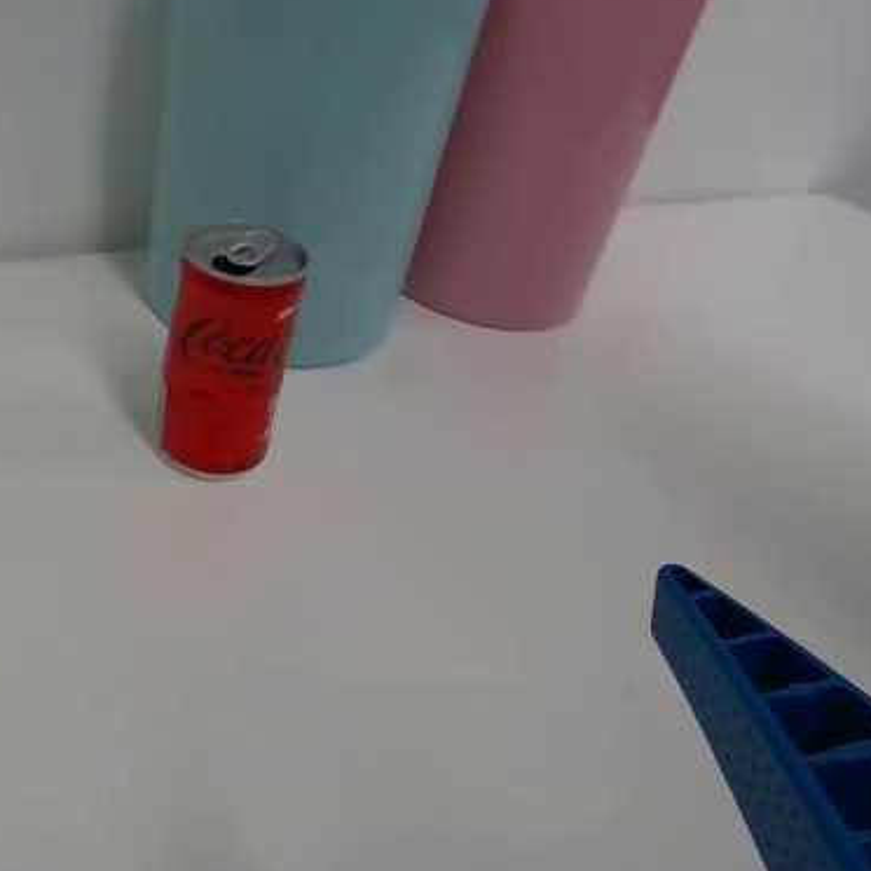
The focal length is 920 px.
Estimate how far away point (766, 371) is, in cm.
60.0
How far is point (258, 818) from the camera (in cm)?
26.5
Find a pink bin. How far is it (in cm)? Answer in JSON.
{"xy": [556, 122], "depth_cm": 51.6}
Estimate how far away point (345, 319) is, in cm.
49.4
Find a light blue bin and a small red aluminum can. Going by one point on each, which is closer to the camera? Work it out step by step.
Light blue bin: pixel (312, 108), depth ~ 42.3 cm
Small red aluminum can: pixel (228, 357), depth ~ 37.3 cm
Comparison: 37.3 < 42.3
Closer: small red aluminum can
